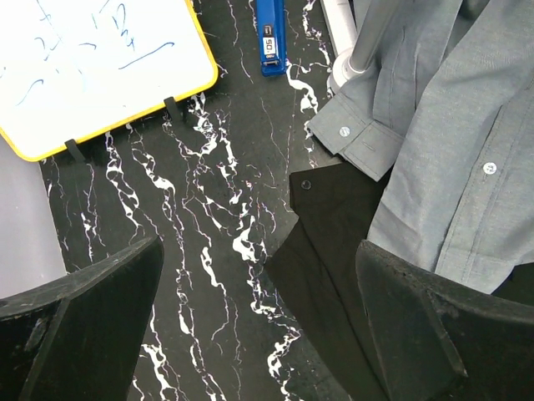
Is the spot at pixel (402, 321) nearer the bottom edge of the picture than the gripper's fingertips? Yes.
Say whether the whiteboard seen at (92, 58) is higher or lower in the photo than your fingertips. The whiteboard seen at (92, 58) is higher in the photo.
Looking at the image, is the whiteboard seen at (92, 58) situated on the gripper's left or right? Left!
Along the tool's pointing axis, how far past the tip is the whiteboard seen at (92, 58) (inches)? Close to 11.9 inches.
